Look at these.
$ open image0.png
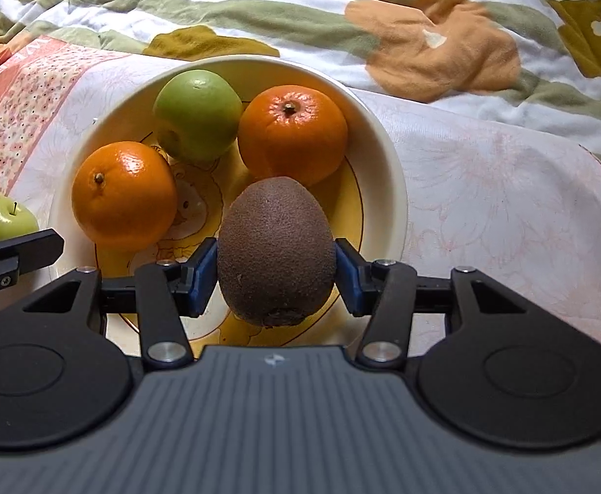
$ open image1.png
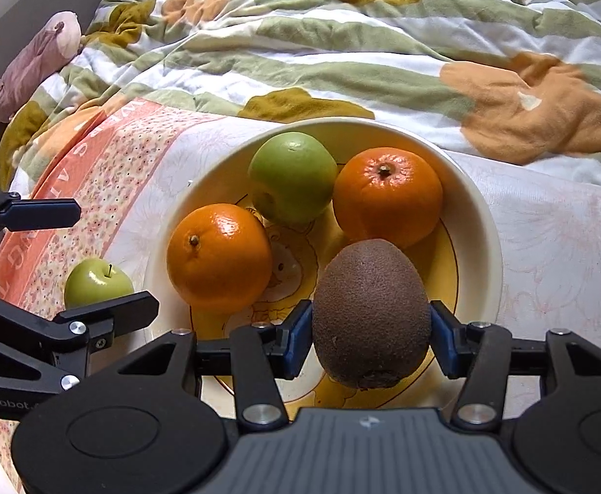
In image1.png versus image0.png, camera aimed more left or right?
left
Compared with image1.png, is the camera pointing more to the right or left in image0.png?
right
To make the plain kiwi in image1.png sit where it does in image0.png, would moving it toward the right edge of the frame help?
no
